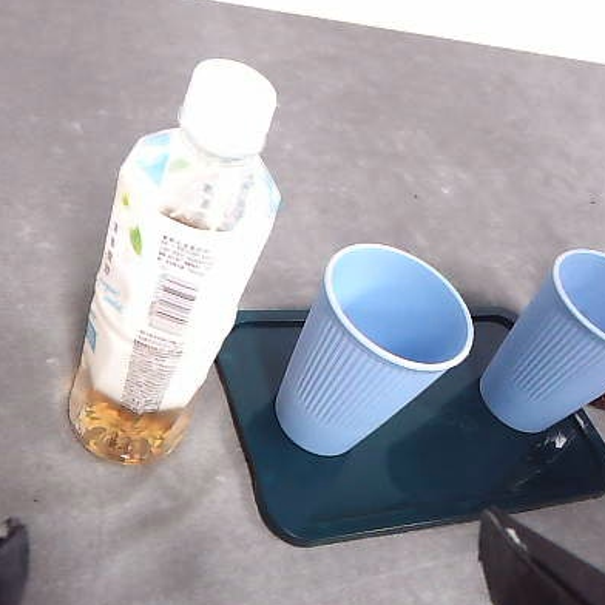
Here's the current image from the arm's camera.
Operator: What lateral offset do the fingertips have to make up to be aligned with the blue cup @ (386, 327)? I need it in centimeters. Use a full sentence.
Robot: The TCP must translate sideways to align with the blue cup @ (386, 327), by 7.5 centimetres to the right.
Operator: What lateral offset separates the tray @ (440, 462) from the gripper's fingertips? I need it in centimeters. Use a full sentence.
Robot: Seen from the wrist camera, the tray @ (440, 462) is offset from the fingertips by 11.5 centimetres to the right.
Operator: How much reach is still needed along the approach axis to get level with the blue cup @ (386, 327)? I need it in centimeters. Use a full sentence.
Robot: To be level with the blue cup @ (386, 327), the gripper must still advance 28.4 centimetres.
